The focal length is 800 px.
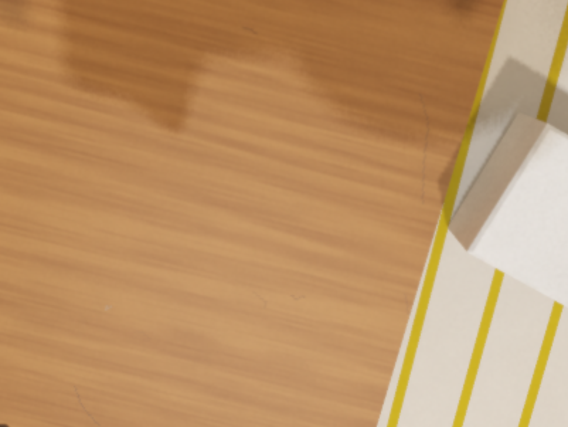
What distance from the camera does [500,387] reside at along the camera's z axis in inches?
8.54

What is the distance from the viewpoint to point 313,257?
0.677ft

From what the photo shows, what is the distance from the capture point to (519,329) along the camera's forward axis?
8.39 inches

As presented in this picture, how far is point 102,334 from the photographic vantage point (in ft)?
0.692

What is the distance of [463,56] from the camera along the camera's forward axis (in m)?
0.194

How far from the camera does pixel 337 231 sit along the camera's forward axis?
205mm

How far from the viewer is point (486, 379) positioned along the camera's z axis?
216mm

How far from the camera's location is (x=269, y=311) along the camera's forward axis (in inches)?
8.26
